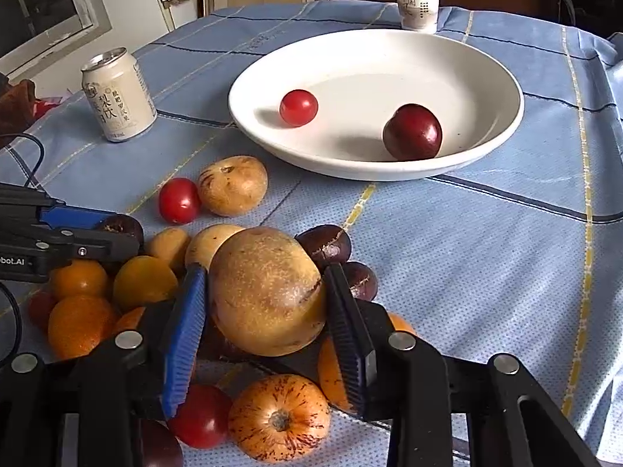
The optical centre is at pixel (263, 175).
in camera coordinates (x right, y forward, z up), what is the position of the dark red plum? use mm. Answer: (92, 215, 31)
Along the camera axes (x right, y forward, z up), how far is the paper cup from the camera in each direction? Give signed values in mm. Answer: (201, 415, 244)
